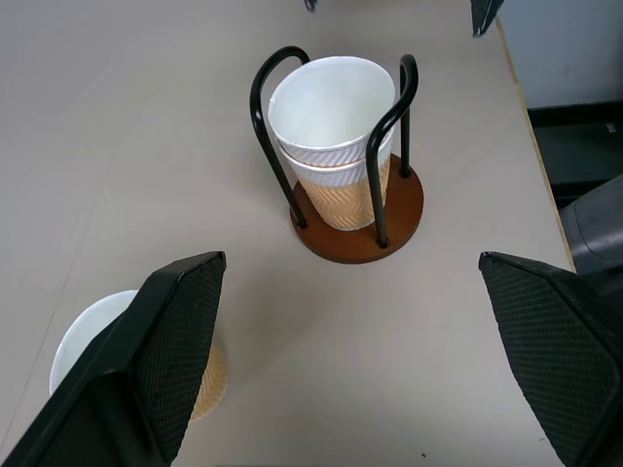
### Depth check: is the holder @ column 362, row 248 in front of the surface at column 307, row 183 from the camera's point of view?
No.

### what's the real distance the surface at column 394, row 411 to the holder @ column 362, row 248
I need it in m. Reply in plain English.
The surface at column 394, row 411 and the holder @ column 362, row 248 sit about 0.111 m from each other.

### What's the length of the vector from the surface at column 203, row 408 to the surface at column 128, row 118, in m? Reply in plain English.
The distance of the surface at column 203, row 408 from the surface at column 128, row 118 is about 0.319 m.

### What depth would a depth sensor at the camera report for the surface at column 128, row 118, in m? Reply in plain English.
The estimated depth of the surface at column 128, row 118 from the camera is 0.410 m.

